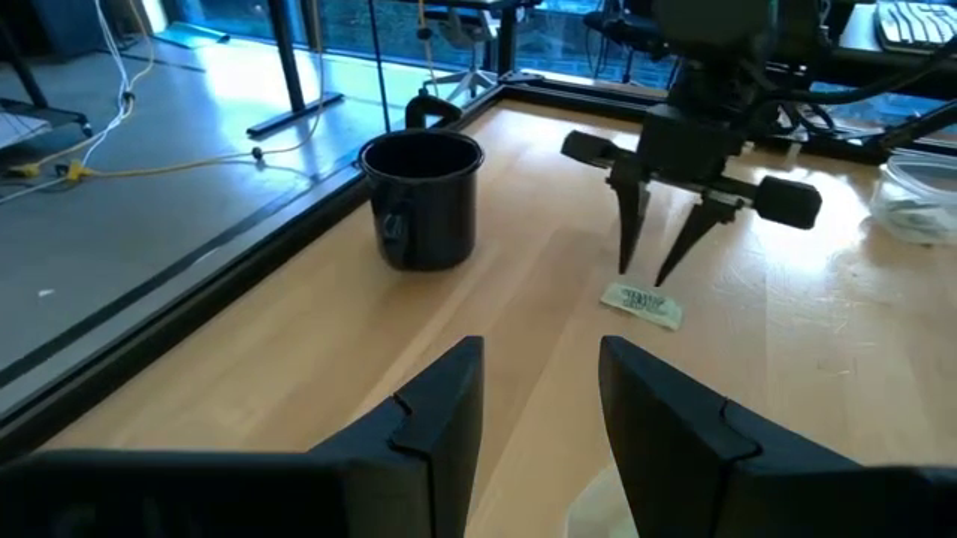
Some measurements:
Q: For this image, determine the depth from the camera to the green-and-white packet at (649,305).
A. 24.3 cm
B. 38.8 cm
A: B. 38.8 cm
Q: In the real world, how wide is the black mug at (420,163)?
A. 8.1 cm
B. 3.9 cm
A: A. 8.1 cm
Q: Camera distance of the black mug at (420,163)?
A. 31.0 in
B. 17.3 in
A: B. 17.3 in
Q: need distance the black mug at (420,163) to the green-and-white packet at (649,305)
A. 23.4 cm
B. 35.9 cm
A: A. 23.4 cm
